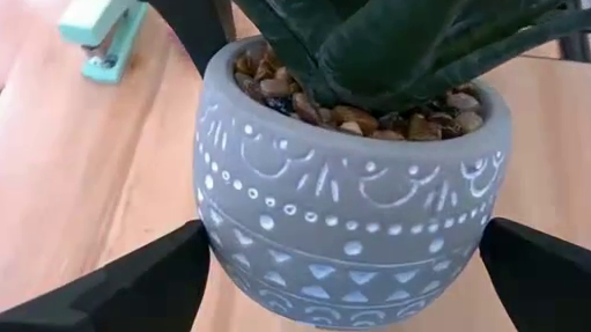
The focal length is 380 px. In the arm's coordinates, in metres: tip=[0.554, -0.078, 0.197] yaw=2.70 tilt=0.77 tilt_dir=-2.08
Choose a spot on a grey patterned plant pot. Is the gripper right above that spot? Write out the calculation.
Grey patterned plant pot: pixel (344, 215)
Going straight down, the gripper lands at: (350, 236)
Error right in the image ≈ -0.006 m
Error up in the image ≈ -0.003 m
Image right, in the arm's axes = (cos(yaw), sin(yaw)) = (cos(2.70), sin(2.70)) = (-0.904, 0.427)
Image up, in the arm's axes = (-sin(yaw), cos(yaw)) = (-0.427, -0.904)
Move = error right × image right + error up × image up = -0.006 × (-0.904, 0.427) + (-0.003) × (-0.427, -0.904) = (0.007, 0.000) m
Goal = tip + move = (0.554, -0.078) + (0.007, 0.000) = (0.561, -0.078) m
Distance to move = √(0.007² + 0.000²) = 0.007 m
Lined up (within 0.02 m)? 0.007 < 0.02, so yes
